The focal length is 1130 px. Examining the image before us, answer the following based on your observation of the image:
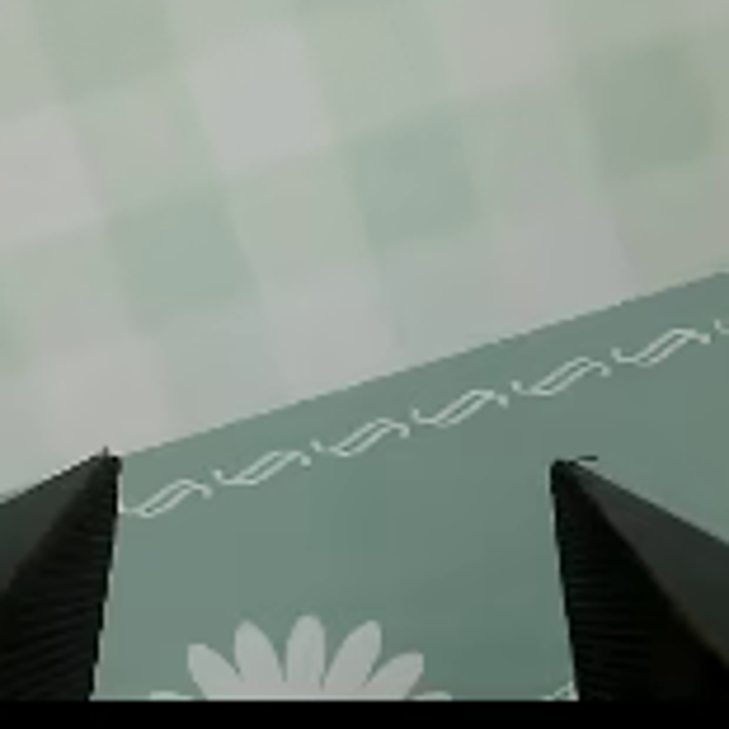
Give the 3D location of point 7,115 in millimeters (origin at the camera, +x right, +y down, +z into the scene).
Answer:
(-110, -77, 344)

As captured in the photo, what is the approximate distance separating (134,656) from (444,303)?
161 mm

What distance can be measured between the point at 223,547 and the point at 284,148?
0.135 m

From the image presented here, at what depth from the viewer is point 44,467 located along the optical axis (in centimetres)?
37.3

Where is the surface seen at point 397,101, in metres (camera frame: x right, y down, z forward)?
(0.010, -0.082, 0.350)

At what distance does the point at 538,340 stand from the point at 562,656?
0.114m

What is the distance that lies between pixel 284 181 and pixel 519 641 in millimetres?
179

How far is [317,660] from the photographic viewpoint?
1.297ft

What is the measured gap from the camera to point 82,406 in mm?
368

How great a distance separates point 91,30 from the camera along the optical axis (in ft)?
1.114

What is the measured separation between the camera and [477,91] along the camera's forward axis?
35.0 cm

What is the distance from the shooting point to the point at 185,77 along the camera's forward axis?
34.5 cm

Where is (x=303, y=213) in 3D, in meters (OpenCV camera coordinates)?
(-0.019, -0.048, 0.357)

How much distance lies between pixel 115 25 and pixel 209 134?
0.043m

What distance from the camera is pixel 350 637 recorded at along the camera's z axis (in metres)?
0.394

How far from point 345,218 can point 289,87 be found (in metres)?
0.045

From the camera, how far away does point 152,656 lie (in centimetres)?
39.1

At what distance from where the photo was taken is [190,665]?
393 millimetres
